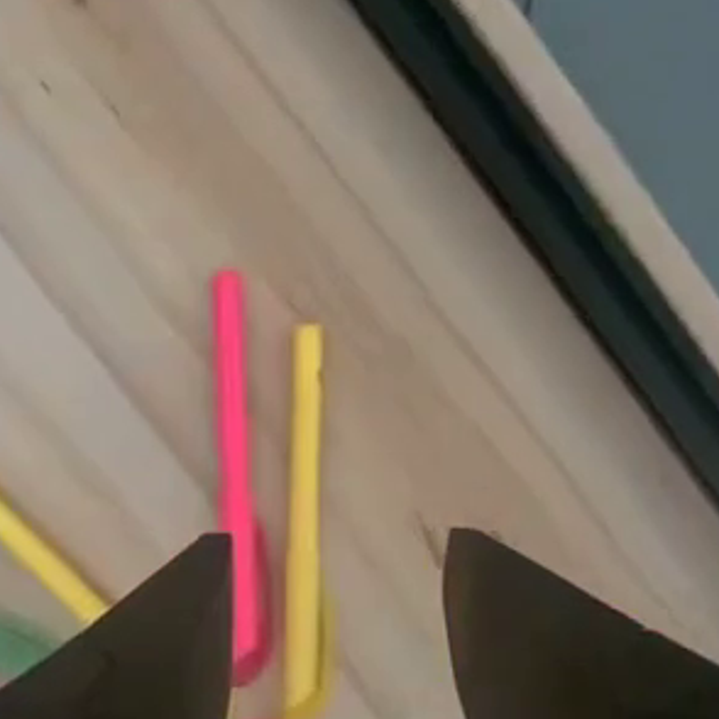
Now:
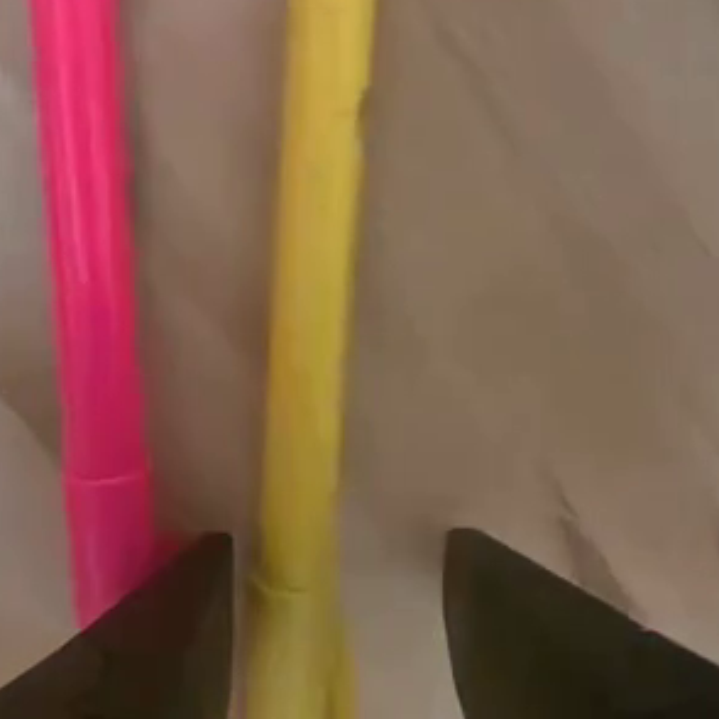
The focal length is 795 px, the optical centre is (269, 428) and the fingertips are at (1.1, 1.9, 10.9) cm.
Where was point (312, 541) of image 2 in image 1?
[311, 535]
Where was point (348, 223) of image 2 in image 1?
[320, 411]
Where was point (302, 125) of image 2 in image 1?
[301, 382]
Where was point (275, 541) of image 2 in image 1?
[295, 534]
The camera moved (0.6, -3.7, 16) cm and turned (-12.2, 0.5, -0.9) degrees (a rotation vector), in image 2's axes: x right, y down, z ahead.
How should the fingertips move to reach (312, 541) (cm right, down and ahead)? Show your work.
In image 1: (311, 535)
Lens distortion: small
Corrected for the turn = (311, 535) rotated by (12.2, -0.5, 0.9) degrees = (303, 366)
Disparity in y = 366 − 541 = -175 px
Pixels from centre = 366 − 428 = -62 px
Depth = (focal length × move down − pixels from centre × move ahead) ÷ disparity = (795 × (-3.7) − (-62) × 16) ÷ (-175) = (-2941.5 − (-992)) ÷ (-175) = -1949.5 ÷ (-175) = 11.1 cm
Right of the camera = (x − centre x) × depth ÷ focal length = (312 − 269) × 11.1 ÷ 795 = 0.6 cm
Down from the camera = (y − centre y) × depth ÷ focal length = (541 − 428) × 11.1 ÷ 795 = 1.6 cm
From the fingertips = (right, down, depth) − fingertips = (0.6, 1.6, 11.1) − (1.1, 1.9, 10.9) = (-0.5, -0.3, 0.2) cm
Would closing now pinch that exact spot? yes
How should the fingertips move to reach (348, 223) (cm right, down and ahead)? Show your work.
In image 1: (320, 411)
Lens distortion: small
Corrected for the turn = (320, 411) rotated by (12.2, -0.5, 0.9) degrees = (316, 239)
Disparity in x = 316 − 348 = -32 px
Pixels from centre = 316 − 269 = 47 px
Depth = (focal length × move right − pixels from centre × move ahead) ÷ disparity = (795 × 0.6 − 47 × 16) ÷ (-32) = (477 − 752) ÷ (-32) = -275 ÷ (-32) = 8.6 cm
Right of the camera = (x − centre x) × depth ÷ focal length = (348 − 269) × 8.6 ÷ 795 = 0.9 cm
Down from the camera = (y − centre y) × depth ÷ focal length = (223 − 428) × 8.6 ÷ 795 = -2.2 cm
From the fingertips = (right, down, depth) − fingertips = (0.9, -2.2, 8.6) − (1.1, 1.9, 10.9) = (-0.2, -4.1, -2.3) cm
Would closing now pinch that exact spot? no
